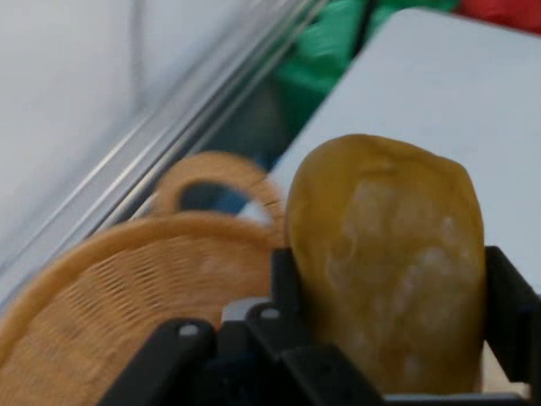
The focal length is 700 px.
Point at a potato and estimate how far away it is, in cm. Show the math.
Position in the image: (387, 252)
Opposite edges: (296, 264), (484, 264)
Apparent span = 484 - 296 = 188 px
True span ≈ 4.2 cm
Distance = focal length · true span / apparent span = 700 · 4.2 / 188 = 15.6 cm
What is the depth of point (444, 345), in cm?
15.3
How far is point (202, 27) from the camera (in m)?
0.852
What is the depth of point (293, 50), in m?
0.962
